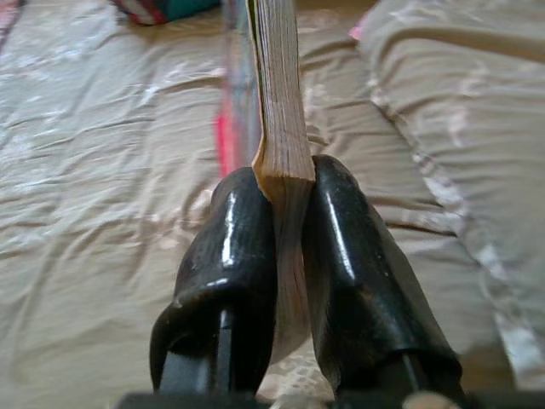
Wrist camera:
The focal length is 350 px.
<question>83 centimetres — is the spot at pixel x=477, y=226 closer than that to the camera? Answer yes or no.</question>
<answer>Yes</answer>
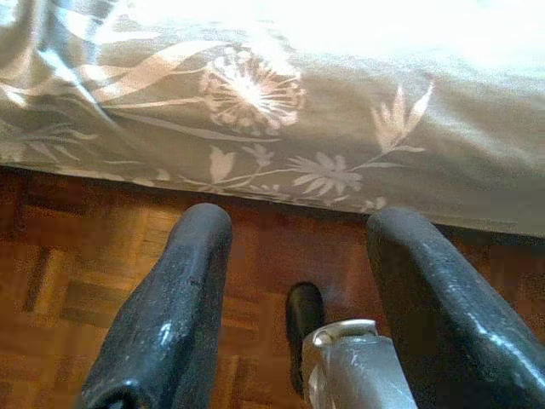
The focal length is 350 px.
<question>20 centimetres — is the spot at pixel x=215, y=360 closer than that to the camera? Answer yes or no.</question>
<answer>Yes</answer>
